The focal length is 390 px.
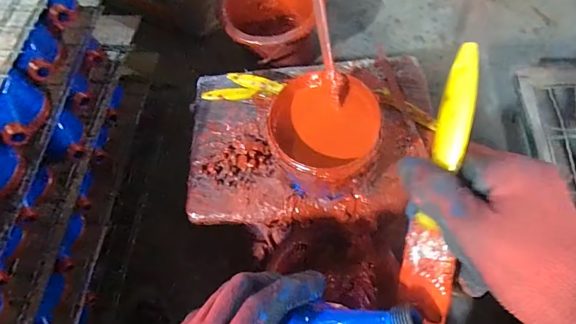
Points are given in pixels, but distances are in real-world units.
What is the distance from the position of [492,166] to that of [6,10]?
63.5 cm

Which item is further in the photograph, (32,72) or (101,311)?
(101,311)

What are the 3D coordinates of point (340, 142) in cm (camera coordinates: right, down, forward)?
(7.3, -2.7, 52.6)

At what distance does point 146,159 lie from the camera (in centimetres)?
89.4

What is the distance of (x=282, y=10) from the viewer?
0.929 meters

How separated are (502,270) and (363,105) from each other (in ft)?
1.149

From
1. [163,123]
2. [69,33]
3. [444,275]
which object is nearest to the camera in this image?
[444,275]

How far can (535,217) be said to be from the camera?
0.192 meters

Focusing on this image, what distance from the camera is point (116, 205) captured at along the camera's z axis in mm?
832

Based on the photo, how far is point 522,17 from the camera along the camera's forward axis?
0.894m

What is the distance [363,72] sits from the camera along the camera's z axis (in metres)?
0.646

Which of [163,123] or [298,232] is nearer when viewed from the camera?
[298,232]

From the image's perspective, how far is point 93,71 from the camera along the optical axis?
0.698 metres

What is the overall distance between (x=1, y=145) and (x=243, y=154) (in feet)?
0.995

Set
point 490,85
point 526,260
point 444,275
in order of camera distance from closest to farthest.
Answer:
point 526,260
point 444,275
point 490,85

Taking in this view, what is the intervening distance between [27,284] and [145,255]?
294mm

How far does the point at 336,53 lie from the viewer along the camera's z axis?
0.941m

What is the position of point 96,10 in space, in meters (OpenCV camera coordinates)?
(-0.320, -0.256, 0.688)

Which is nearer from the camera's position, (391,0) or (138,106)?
(138,106)

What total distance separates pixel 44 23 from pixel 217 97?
10.11 inches

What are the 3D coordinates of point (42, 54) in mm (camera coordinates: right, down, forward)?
(-340, -151, 579)

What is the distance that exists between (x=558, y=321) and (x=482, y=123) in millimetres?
707

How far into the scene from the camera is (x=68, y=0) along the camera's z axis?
2.143 feet
